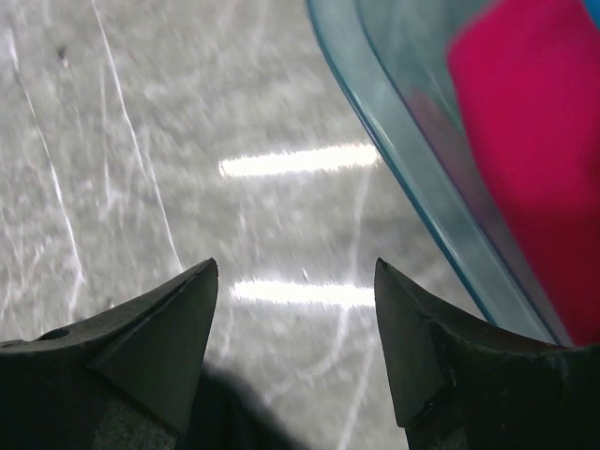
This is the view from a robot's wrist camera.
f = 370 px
point (420, 305) distance from viewpoint: 4 inches.
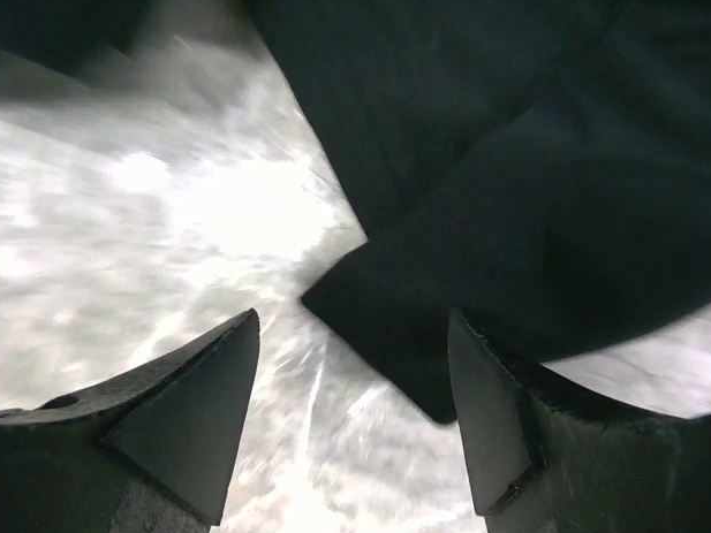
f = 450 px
point (131, 202) distance from viewpoint: 7 inches.
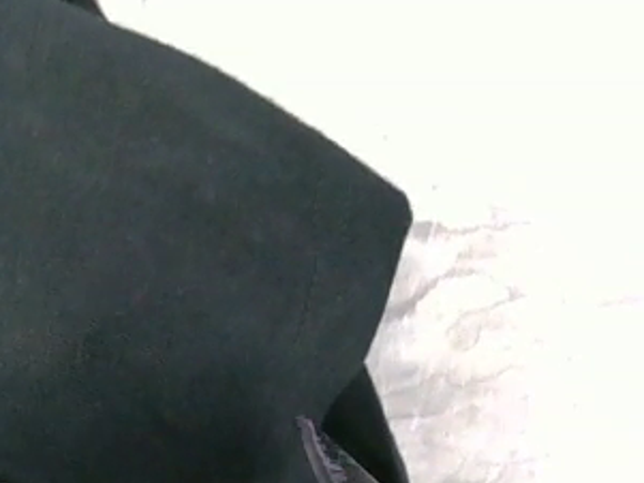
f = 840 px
point (142, 278) distance from viewpoint: 6 inches.
